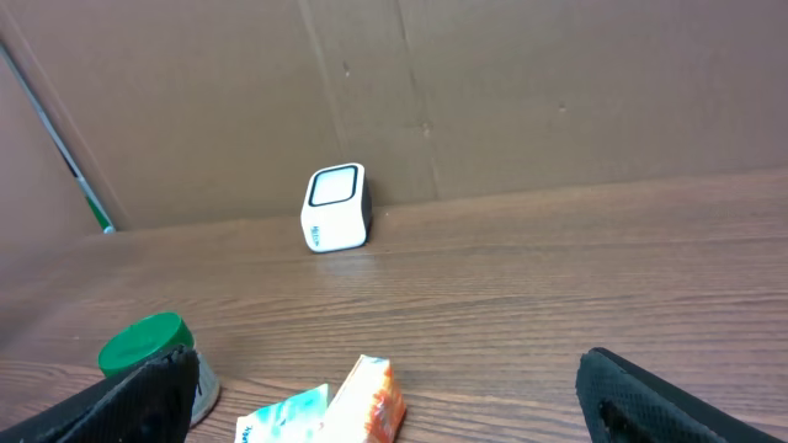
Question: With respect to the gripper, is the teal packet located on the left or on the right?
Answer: left

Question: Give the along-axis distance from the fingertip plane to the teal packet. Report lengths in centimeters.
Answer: 12 centimetres

